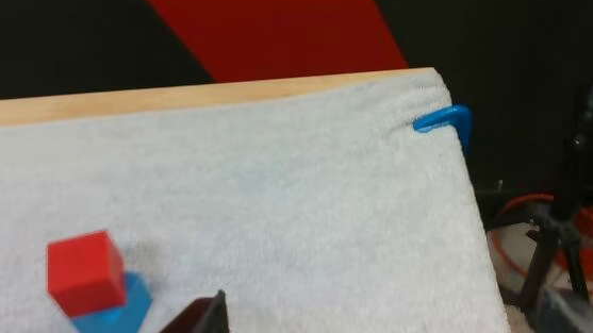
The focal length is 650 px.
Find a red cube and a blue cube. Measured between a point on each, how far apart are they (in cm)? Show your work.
Red cube: at (86, 281), depth ≈ 41.8 cm
Blue cube: at (117, 326), depth ≈ 44.6 cm
Gap in the image plane ≈ 3.7 cm
Depth gap = 44.6 − 41.8 = 2.8 cm
Straight-line distance = √(gap in the image plane² + depth gap²) = √(3.7² + 2.8²) = 4.6 cm
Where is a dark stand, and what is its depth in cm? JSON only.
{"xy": [566, 198], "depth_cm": 105.0}
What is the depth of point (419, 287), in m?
0.498
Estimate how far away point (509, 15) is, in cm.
97.7
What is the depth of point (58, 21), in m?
0.899
